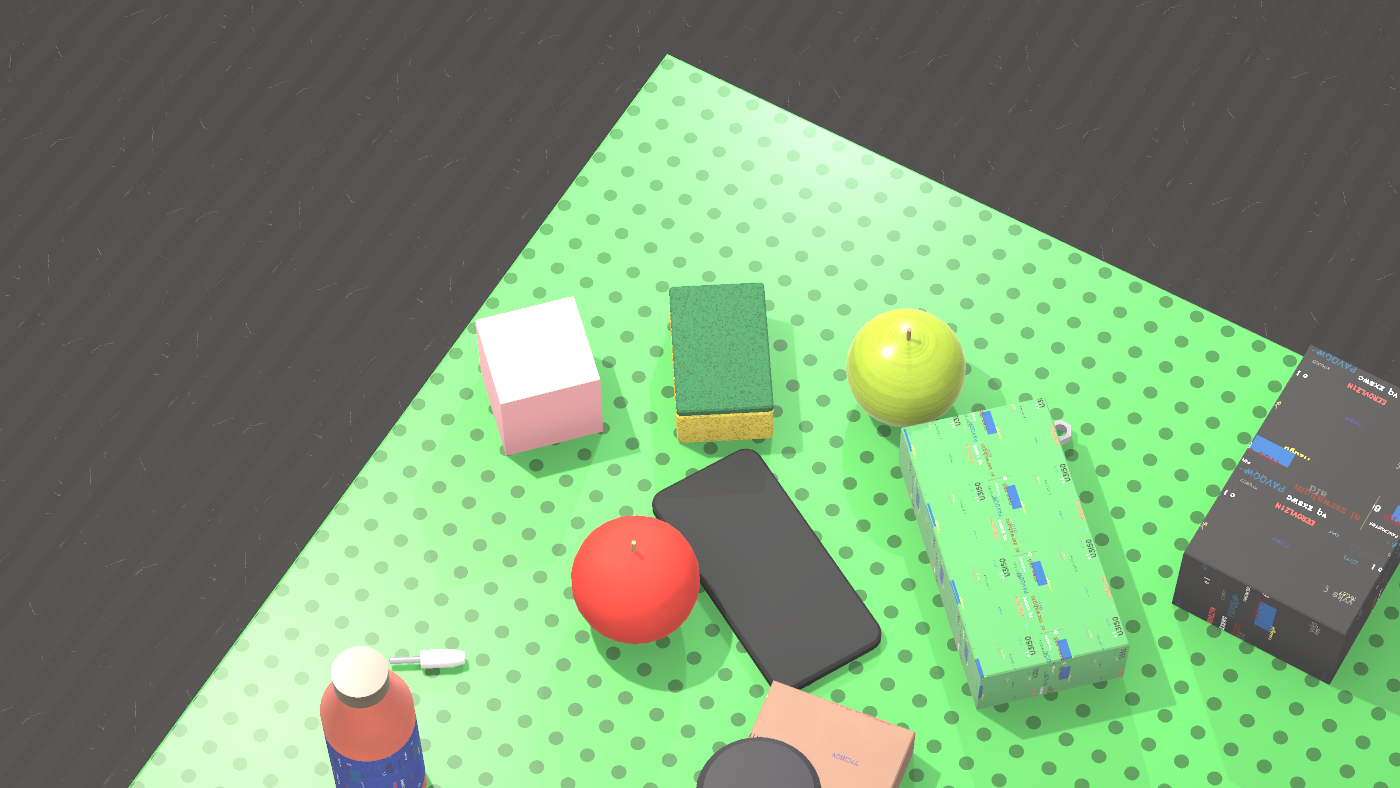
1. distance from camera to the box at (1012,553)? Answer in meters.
~2.00m
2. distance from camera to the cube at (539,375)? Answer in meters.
~2.04m
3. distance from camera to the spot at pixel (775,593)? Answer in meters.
~2.02m
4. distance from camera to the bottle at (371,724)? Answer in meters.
~1.87m
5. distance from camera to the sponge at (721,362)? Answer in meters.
~2.07m
